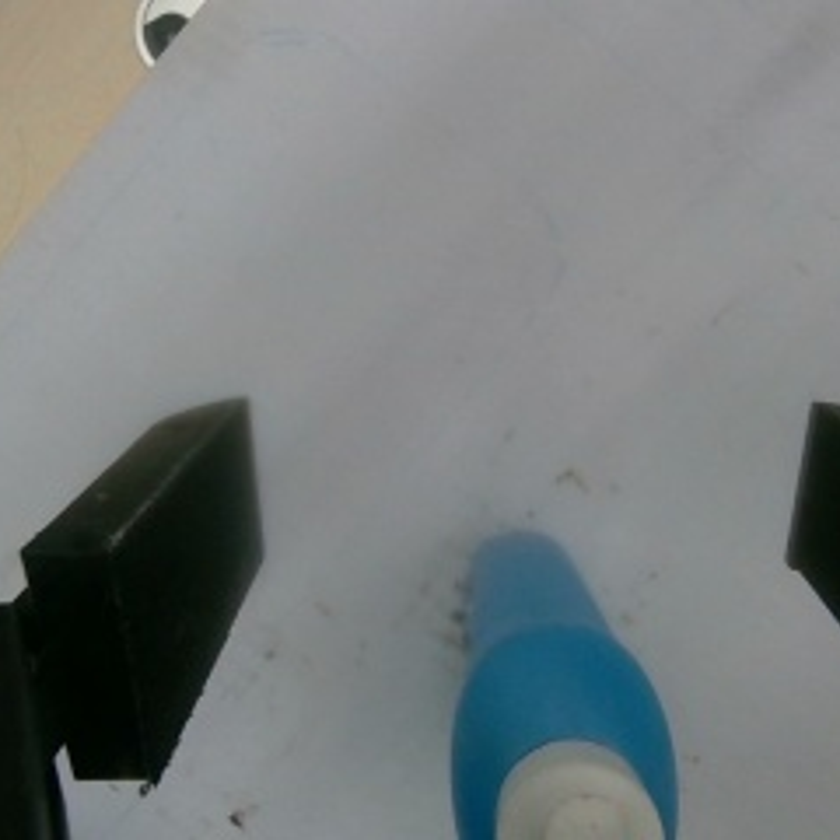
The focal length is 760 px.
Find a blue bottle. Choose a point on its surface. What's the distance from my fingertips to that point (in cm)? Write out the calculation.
Where the fingertips would meet: pixel (517, 471), depth ≈ 11.4 cm
Blue bottle: pixel (561, 743), depth ≈ 15.9 cm
Forward = object depth − fingertip depth = 15.9 − 11.4 = 4.5 cm
Right of the fingertips ≈ 1.3 cm
Down from the fingertips ≈ 6.0 cm
Total distance = √(forward² + right² + down²) = √(4.5² + 1.3² + 6.0²) = 7.6 cm
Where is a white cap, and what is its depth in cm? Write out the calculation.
Location: (572, 796)
Opposite edges: (502, 791), (645, 791)
Size in pixels = 645 − 502 = 143 px
Physical size ≈ 2.8 cm
Depth = focal length × physical size ÷ size in pixels = 760 × 2.8 ÷ 143 = 14.9 cm
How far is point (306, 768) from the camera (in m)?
0.335
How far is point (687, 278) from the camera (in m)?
0.332
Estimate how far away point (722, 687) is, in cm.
33.0
